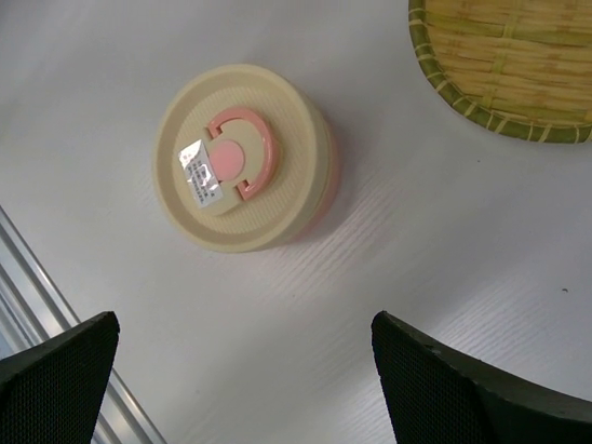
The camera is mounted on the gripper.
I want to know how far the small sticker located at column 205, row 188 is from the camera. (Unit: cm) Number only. 26.7
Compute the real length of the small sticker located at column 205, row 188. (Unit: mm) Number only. 40
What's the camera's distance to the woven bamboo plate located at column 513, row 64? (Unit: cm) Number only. 24.8
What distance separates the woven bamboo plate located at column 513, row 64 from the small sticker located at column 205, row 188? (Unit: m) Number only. 0.198
